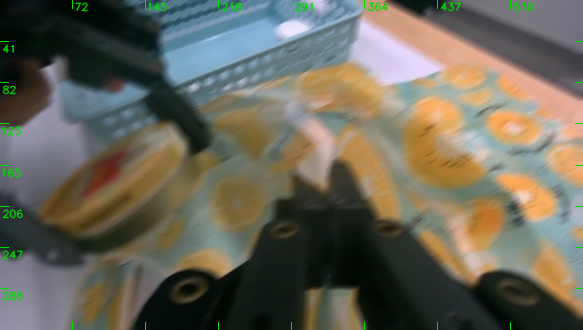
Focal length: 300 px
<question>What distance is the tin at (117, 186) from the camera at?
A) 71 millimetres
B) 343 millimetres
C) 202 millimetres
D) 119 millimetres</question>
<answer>D)</answer>
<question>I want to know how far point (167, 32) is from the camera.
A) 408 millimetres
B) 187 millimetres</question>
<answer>A)</answer>
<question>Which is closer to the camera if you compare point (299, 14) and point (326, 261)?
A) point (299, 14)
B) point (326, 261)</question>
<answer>B)</answer>
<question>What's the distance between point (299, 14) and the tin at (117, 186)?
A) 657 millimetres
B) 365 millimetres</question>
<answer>B)</answer>
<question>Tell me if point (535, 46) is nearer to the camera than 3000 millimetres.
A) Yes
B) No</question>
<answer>A)</answer>
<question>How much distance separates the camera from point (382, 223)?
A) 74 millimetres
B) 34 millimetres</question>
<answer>A)</answer>
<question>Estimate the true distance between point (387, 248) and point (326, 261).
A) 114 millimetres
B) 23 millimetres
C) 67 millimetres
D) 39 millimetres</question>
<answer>B)</answer>
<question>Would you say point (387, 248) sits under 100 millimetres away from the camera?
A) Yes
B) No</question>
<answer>A)</answer>
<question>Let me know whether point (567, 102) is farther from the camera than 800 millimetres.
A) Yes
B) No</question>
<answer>B)</answer>
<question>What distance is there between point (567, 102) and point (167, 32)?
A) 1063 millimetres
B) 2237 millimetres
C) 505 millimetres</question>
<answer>C)</answer>
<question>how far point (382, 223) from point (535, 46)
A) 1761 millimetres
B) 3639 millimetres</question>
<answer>A)</answer>
